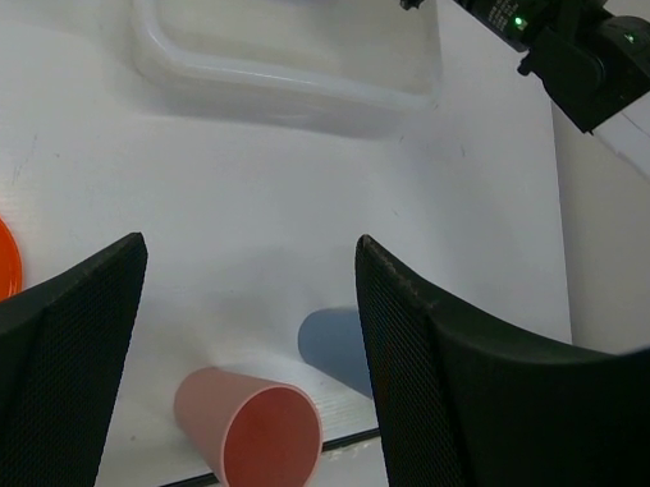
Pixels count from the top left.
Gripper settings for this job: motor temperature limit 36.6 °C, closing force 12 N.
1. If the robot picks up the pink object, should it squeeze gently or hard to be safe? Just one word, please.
Gently
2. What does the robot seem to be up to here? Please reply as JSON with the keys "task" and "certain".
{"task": "handling objects on a tabletop", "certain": false}
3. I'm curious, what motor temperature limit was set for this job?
The motor temperature limit was set to 36.6 °C.
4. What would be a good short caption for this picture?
Robot gripper above two tipped cups
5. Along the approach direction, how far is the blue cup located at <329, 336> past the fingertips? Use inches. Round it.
4 inches.
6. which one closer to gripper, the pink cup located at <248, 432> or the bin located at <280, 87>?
The bin.
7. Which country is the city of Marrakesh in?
Morocco
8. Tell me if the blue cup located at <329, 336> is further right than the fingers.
Yes.
